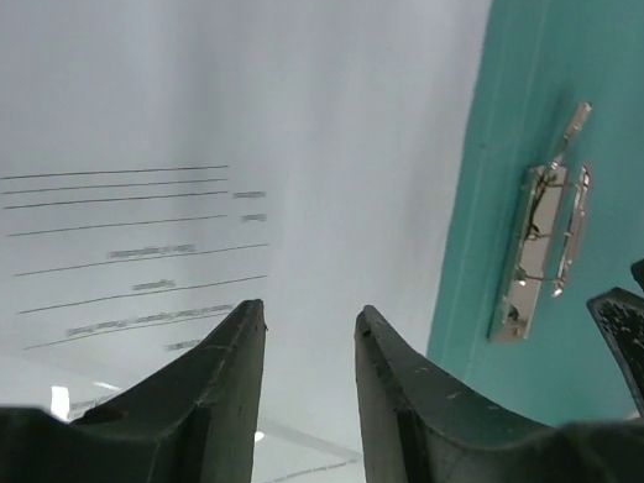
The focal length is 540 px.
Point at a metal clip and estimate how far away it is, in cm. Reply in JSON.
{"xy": [545, 187], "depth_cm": 26.2}
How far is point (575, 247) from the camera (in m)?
0.301
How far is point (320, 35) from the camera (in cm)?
18.4
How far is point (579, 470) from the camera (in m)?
0.032
